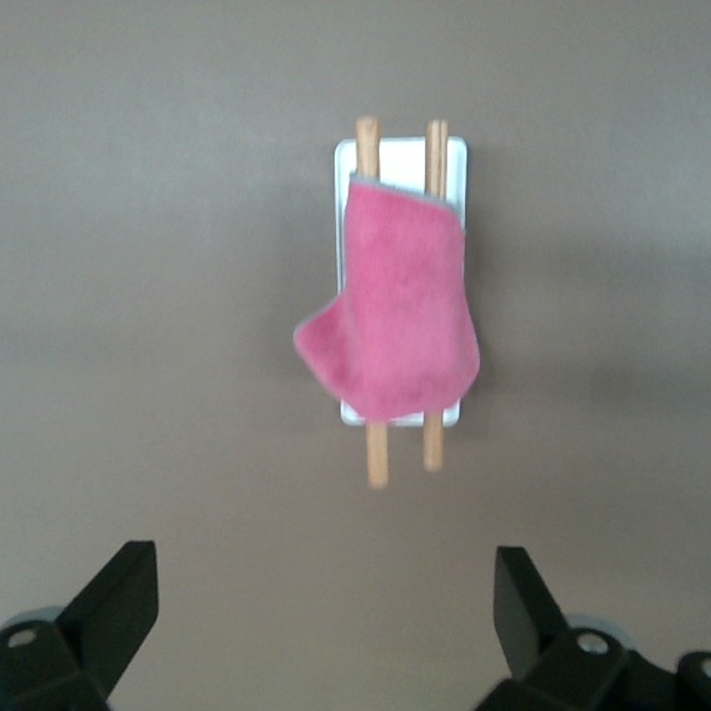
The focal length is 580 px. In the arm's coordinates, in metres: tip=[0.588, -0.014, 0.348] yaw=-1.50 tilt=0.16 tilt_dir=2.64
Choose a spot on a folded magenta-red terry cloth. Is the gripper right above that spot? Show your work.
Folded magenta-red terry cloth: pixel (396, 304)
Spot straight below the gripper: (376, 381)
Error right in the image ≈ 0.014 m
Error up in the image ≈ 0.051 m
Image right, in the arm's axes = (cos(yaw), sin(yaw)) = (cos(-1.50), sin(-1.50)) = (0.071, -0.997)
Image up, in the arm's axes = (-sin(yaw), cos(yaw)) = (0.997, 0.071)
Move = error right × image right + error up × image up = 0.014 × (0.071, -0.997) + 0.051 × (0.997, 0.071) = (0.052, -0.010) m
Target = tip + move = (0.588, -0.014) + (0.052, -0.010) = (0.640, -0.024) m
Length of the move = √(0.052² + (-0.010)²) = 0.053 m
Lined up (within 0.02 m)? 0.053 ≥ 0.02, so no
